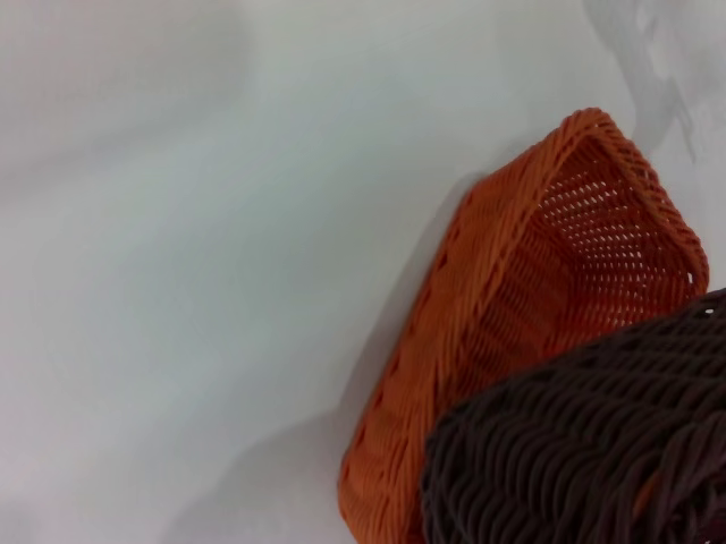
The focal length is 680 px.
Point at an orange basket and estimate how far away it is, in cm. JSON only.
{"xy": [533, 295], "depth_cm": 49.0}
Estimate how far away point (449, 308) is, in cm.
35.6
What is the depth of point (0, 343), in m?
0.288
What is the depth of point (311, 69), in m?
0.374
